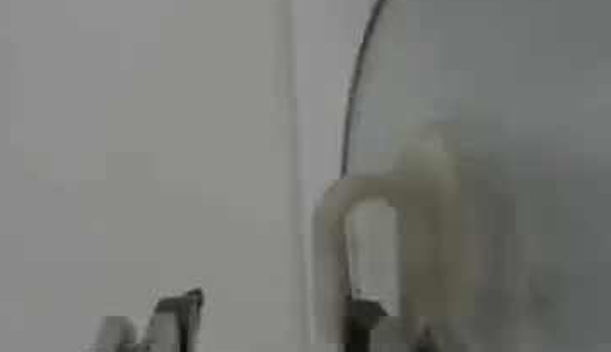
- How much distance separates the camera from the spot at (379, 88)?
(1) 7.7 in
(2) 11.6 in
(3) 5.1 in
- 2
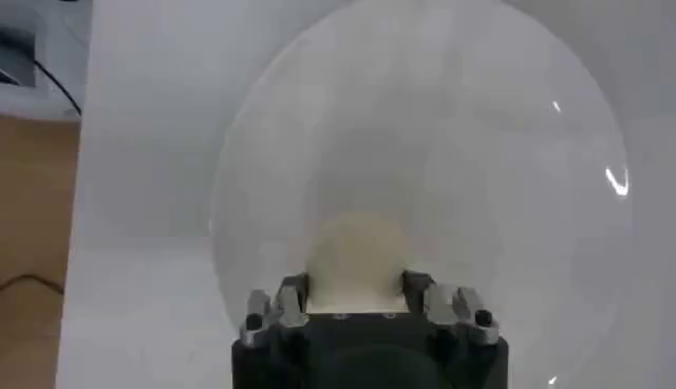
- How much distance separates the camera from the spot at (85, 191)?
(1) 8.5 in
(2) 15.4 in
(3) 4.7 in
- 1
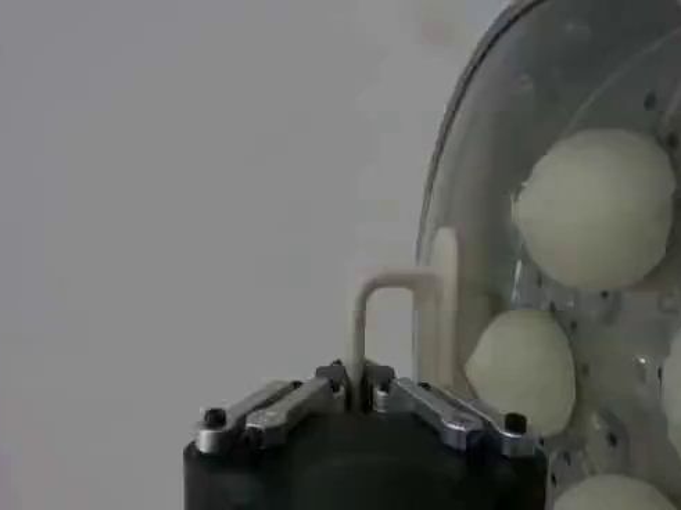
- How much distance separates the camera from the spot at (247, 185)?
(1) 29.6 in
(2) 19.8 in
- 2
